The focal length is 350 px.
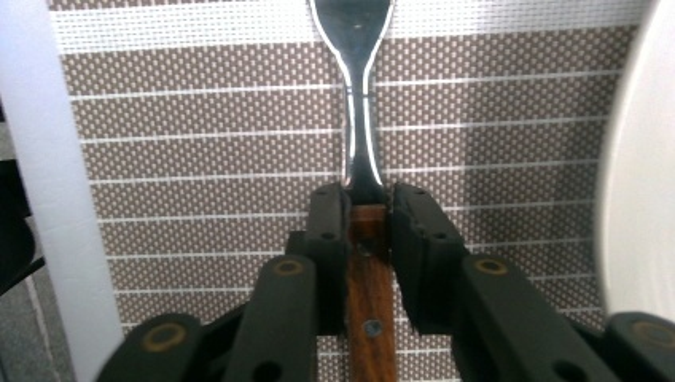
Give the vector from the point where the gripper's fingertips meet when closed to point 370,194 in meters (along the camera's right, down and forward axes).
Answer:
(0.000, -0.007, -0.021)

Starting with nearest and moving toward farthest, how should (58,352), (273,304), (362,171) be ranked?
(273,304), (362,171), (58,352)

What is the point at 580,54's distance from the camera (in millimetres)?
96

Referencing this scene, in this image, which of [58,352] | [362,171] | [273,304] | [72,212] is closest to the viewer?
[273,304]

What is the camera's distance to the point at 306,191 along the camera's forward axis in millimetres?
108

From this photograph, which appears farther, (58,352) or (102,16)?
(58,352)

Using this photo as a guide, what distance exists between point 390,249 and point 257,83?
0.060 meters

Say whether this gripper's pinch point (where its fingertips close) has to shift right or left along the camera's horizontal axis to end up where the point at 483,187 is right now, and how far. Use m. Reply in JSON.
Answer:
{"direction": "right", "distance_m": 0.037}

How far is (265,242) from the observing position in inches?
4.44

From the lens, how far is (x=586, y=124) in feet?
0.332

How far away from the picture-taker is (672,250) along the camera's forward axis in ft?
0.280

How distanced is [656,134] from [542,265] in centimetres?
5.6

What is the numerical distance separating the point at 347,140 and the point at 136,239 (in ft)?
0.252

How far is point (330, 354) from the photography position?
4.67 inches

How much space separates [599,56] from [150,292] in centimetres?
15.7

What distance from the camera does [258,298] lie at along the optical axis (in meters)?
0.061

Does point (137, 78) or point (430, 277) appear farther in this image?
point (137, 78)

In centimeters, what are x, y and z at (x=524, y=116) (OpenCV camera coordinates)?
(5.5, -2.2, 10.1)

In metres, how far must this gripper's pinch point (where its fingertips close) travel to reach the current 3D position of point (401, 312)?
0.036

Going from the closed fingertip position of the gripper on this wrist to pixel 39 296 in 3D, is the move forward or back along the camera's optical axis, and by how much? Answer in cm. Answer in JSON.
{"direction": "forward", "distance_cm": 64.8}

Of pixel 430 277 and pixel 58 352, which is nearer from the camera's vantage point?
pixel 430 277

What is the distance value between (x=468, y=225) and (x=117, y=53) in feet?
0.383

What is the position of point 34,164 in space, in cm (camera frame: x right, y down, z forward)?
(-9.4, -0.9, 10.7)

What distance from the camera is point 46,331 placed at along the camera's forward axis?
78.8 centimetres

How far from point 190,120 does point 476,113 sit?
8.4 centimetres

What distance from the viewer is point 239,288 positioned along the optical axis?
0.386 ft

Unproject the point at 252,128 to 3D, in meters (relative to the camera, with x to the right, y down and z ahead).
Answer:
(-0.025, -0.019, 0.103)
